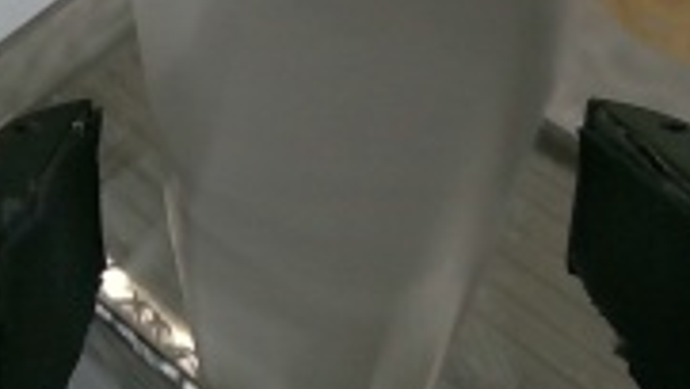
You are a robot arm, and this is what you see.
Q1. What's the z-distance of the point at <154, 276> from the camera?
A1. About 9.4 inches from the camera.

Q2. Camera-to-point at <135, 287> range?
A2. Roughly 9.3 inches from the viewpoint.

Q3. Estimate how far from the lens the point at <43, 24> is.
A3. About 10.7 inches from the camera.

